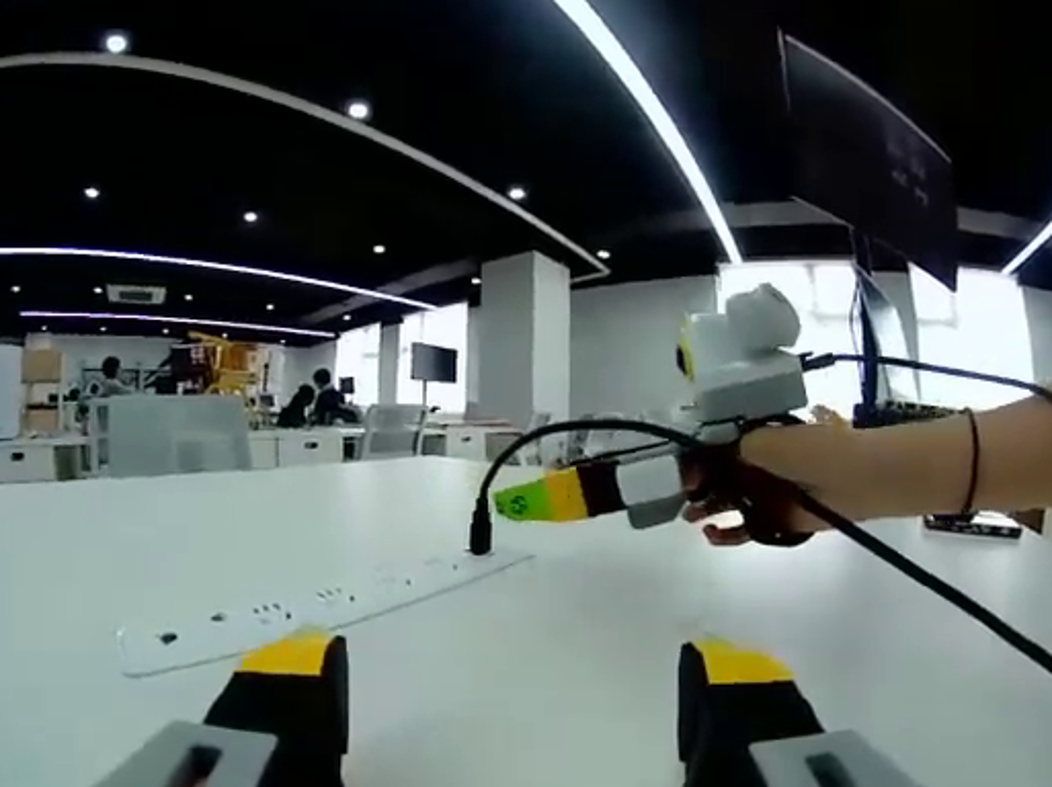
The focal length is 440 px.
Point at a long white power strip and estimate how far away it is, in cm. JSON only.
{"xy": [228, 632], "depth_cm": 17.5}
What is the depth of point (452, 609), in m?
0.239
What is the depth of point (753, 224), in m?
3.336
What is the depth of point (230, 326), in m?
5.484
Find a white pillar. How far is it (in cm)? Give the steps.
Position in the image: (523, 324)
Opposite edges: (478, 339), (569, 339)
Span in pixels = 569 - 478 = 91 px
Physical span ≈ 98.6 cm
Distance from the camera = focal length · physical span / span in pixels = 440 · 98.6 / 91 = 476.7 cm
